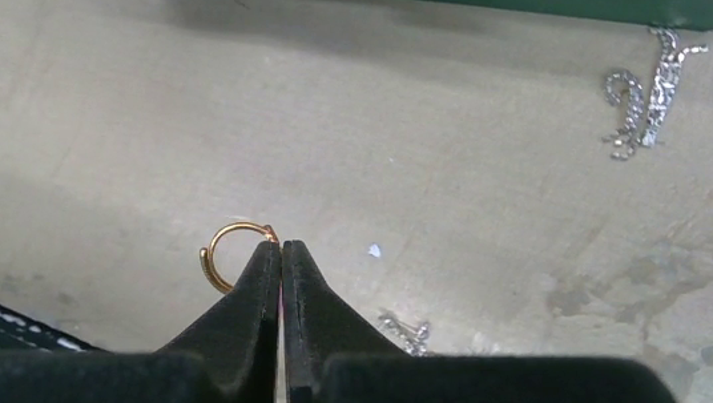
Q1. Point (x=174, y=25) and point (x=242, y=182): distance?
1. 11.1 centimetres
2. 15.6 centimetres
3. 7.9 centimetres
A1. 3

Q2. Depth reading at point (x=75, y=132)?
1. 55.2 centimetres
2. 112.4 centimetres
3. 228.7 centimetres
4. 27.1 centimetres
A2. 4

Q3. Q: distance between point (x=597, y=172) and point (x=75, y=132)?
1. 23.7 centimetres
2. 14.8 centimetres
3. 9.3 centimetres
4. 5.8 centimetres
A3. 1

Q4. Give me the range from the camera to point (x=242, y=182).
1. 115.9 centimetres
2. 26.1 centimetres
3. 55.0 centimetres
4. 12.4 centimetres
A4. 2

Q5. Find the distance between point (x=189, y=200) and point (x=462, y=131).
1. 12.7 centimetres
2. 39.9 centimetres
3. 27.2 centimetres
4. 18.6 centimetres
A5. 1

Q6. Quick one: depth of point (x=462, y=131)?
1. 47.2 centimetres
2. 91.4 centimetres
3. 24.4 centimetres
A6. 3

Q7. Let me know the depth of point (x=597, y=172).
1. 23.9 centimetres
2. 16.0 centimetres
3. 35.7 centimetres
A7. 1

